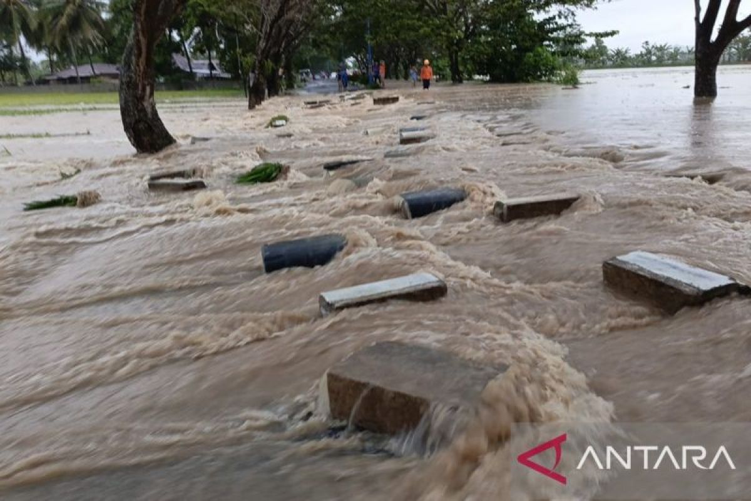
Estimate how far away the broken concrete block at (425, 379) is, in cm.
128.6
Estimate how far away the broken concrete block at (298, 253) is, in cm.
255.9
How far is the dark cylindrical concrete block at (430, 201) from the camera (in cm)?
327.9
